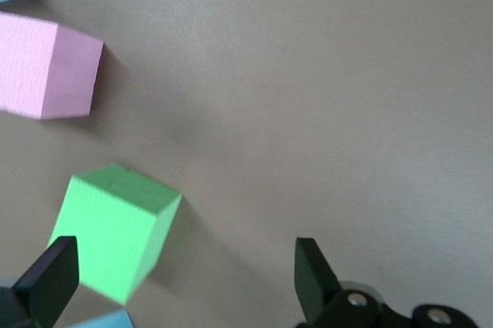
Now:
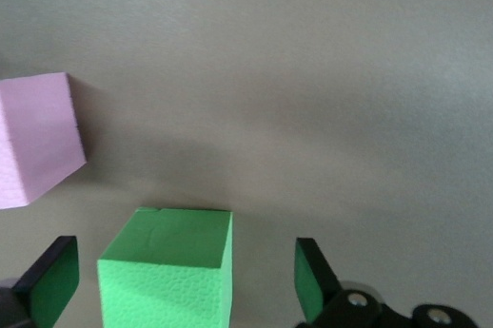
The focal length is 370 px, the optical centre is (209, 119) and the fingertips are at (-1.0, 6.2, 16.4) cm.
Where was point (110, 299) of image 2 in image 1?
[68, 209]
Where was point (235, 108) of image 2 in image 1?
[216, 114]
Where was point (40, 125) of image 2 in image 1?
[72, 68]
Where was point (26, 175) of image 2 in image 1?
[48, 98]
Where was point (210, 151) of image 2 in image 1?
[184, 141]
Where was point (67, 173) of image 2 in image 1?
[74, 113]
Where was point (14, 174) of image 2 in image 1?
[41, 93]
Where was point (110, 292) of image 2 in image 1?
[70, 203]
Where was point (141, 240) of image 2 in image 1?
[107, 179]
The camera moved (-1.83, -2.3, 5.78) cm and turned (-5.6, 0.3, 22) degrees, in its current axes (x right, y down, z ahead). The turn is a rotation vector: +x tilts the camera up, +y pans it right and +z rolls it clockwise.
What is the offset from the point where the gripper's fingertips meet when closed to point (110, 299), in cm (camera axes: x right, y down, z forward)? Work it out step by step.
Match in image 1: (68, 209)
Lens distortion: small
Without the rotation = (68, 209) rotated by (5.6, -0.3, -22) degrees = (106, 218)
Shift in y = 218 - 299 = -81 px
Pixels from centre = 218 - 119 = 99 px
Depth = (focal length * move down - pixels from centre * move ahead) / shift = (370 * (-2.3) - 99 * 5.78) / (-81) = (-851 - 572.22) / (-81) = -1423.22 / (-81) = 17.6 cm
Right of the camera = (x - centre x) * depth / focal length = (110 - 209) * 17.6 / 370 = -4.7 cm
Down from the camera = (y - centre y) * depth / focal length = (299 - 119) * 17.6 / 370 = 8.6 cm
From the fingertips = (right, down, depth) - fingertips = (-4.7, 8.6, 17.6) - (-1.0, 6.2, 16.4) = (-3.7, 2.4, 1.2) cm
Between the fingers? no
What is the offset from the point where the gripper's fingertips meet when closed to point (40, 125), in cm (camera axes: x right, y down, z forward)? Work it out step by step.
Match in image 1: (72, 68)
Lens distortion: small
Without the rotation = (72, 68) rotated by (5.6, -0.3, -22) degrees = (52, 88)
Shift in y = 88 - 125 = -37 px
Pixels from centre = 88 - 119 = -31 px
Depth = (focal length * move down - pixels from centre * move ahead) / shift = (370 * (-2.3) - (-31) * 5.78) / (-37) = (-851 - (-179.18)) / (-37) = -671.82 / (-37) = 18.2 cm
Right of the camera = (x - centre x) * depth / focal length = (40 - 209) * 18.2 / 370 = -8.3 cm
Down from the camera = (y - centre y) * depth / focal length = (125 - 119) * 18.2 / 370 = 0.3 cm
From the fingertips = (right, down, depth) - fingertips = (-8.3, 0.3, 18.2) - (-1.0, 6.2, 16.4) = (-7.3, -5.9, 1.8) cm
Between the fingers? no
